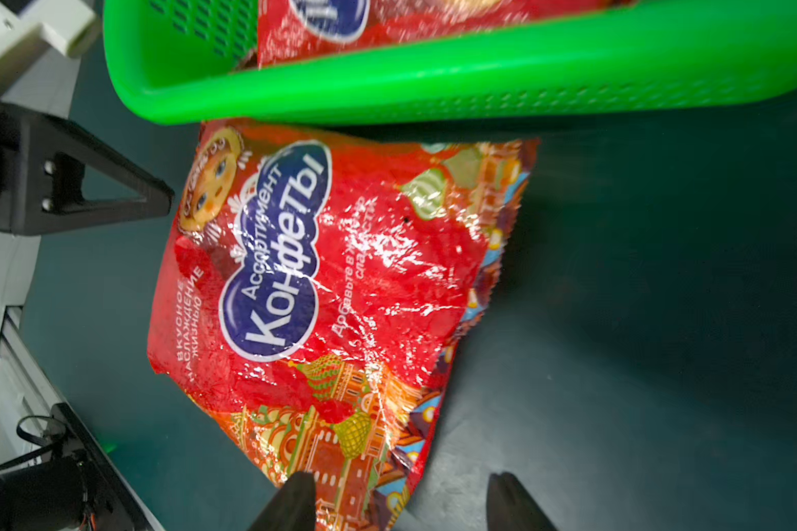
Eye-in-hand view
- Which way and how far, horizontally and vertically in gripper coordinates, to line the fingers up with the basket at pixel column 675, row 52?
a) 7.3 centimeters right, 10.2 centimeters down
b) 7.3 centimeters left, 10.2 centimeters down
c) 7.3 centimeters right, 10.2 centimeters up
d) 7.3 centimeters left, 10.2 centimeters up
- c
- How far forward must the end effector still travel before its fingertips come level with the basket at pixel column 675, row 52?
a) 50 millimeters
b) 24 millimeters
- a
